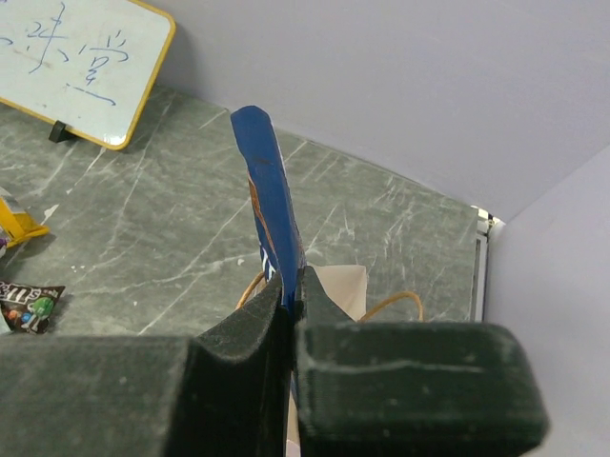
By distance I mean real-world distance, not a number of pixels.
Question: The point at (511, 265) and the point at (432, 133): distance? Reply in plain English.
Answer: ~0.244 m

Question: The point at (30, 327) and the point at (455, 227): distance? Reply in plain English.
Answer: ~0.602 m

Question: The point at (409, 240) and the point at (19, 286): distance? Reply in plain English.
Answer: ~0.522 m

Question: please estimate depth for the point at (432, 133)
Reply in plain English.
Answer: I'd estimate 0.574 m.

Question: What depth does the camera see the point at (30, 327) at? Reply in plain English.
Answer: That's 0.406 m.

